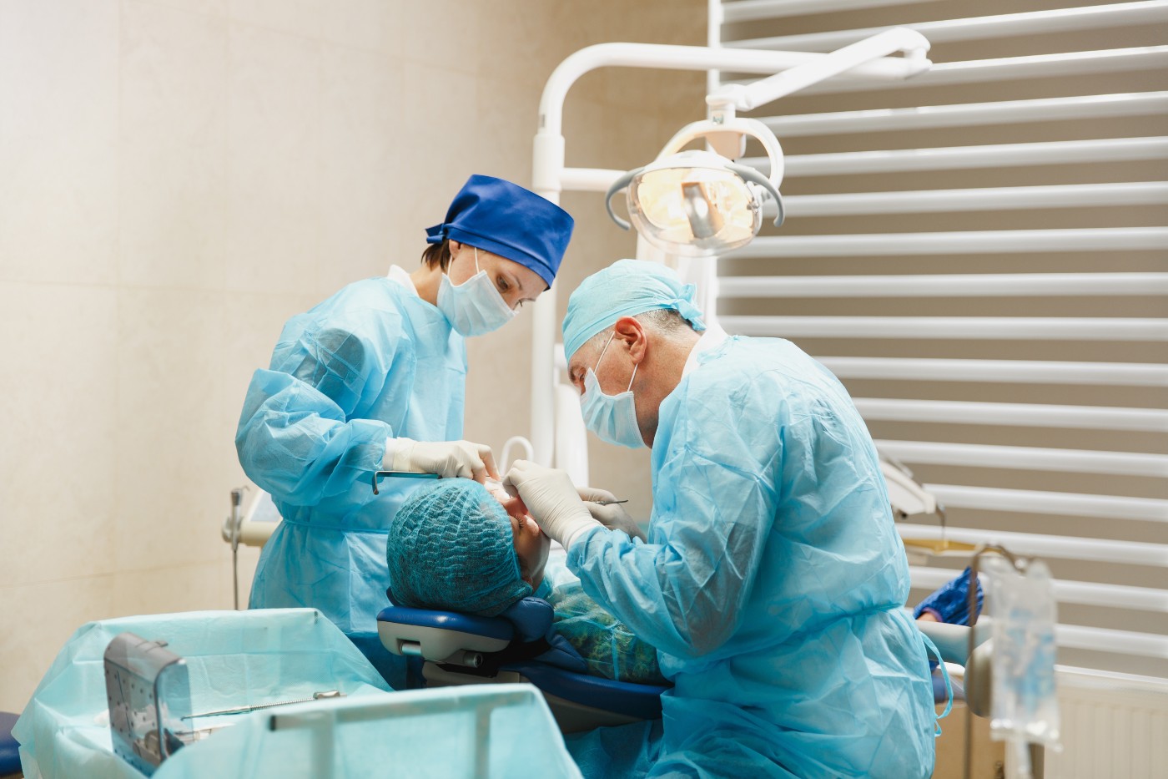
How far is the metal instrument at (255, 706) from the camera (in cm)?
163.6
